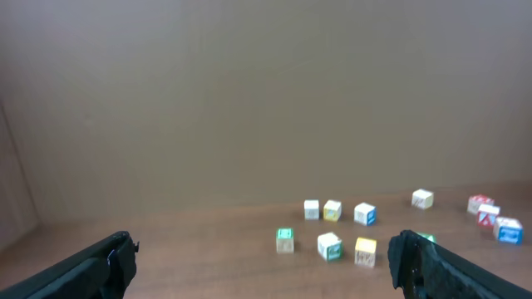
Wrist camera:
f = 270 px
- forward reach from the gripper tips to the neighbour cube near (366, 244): 25.6cm
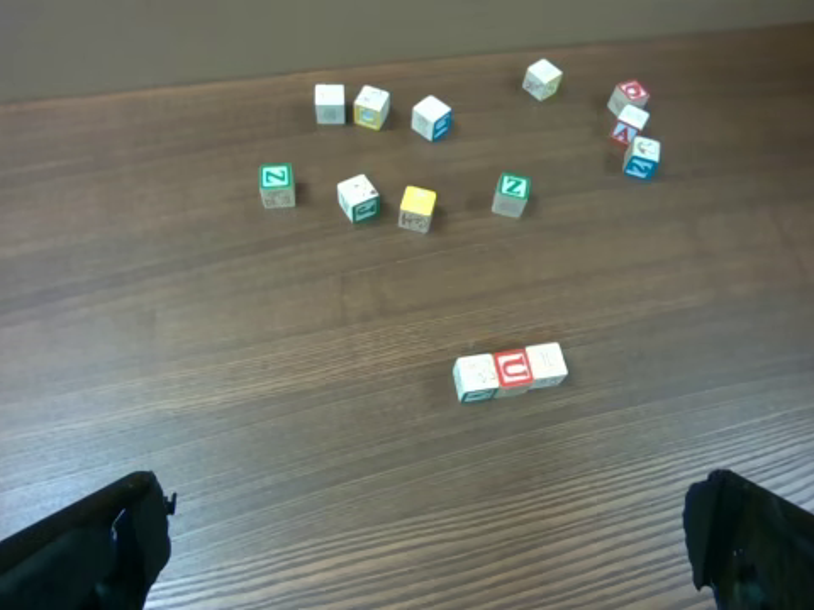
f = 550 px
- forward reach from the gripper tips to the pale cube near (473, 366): 31.7cm
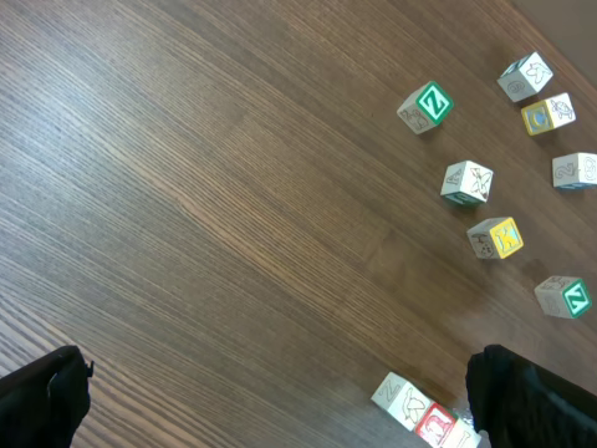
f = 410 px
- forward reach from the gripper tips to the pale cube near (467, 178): 26.9cm
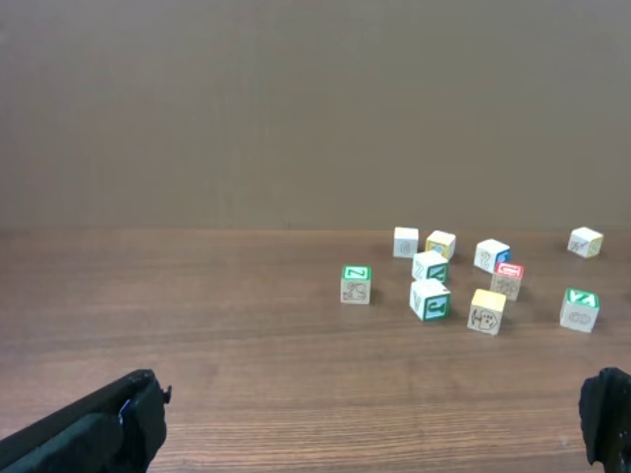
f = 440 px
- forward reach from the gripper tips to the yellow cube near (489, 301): 29.0cm
